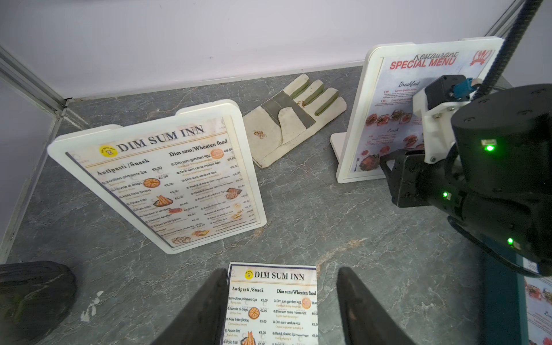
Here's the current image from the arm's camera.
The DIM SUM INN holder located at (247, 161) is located 6.1 in from the end effector's fingertips.
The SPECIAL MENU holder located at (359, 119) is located 9.7 in from the end effector's fingertips.
